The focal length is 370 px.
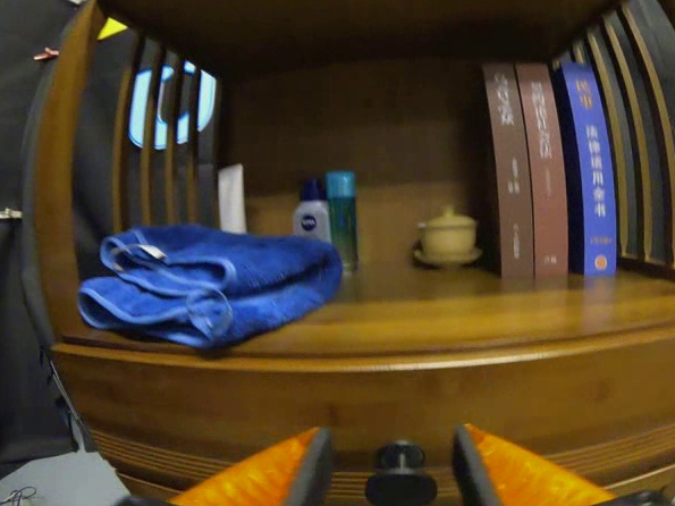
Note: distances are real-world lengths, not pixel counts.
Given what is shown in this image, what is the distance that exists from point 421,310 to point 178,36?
467 millimetres

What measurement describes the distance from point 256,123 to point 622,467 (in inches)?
25.13

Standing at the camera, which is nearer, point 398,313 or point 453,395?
point 453,395

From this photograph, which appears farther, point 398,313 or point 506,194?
point 506,194

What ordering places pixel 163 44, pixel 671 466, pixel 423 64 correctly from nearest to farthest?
pixel 671 466, pixel 163 44, pixel 423 64

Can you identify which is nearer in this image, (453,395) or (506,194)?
(453,395)

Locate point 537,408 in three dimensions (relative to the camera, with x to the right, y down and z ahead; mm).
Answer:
(110, 101, 169)

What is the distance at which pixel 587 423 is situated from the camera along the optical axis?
163 mm

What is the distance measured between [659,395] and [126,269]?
398mm

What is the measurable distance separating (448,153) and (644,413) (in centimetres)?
44.5

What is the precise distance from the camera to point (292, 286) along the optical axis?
0.283 metres

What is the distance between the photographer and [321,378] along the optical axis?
18.7 cm

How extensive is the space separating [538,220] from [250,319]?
0.294 metres

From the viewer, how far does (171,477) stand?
0.677ft

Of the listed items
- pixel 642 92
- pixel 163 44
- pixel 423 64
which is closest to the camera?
pixel 642 92

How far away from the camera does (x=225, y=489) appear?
8.7cm

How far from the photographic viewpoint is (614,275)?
0.299 m

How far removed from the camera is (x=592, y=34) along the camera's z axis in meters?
0.308

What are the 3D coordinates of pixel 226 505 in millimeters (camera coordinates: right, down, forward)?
(-35, 79, 77)

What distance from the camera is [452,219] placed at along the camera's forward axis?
428 mm

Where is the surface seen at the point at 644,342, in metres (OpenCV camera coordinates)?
(0.173, 0.056, 0.152)

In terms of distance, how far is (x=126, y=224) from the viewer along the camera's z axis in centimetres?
33.4

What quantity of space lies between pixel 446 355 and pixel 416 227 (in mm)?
350
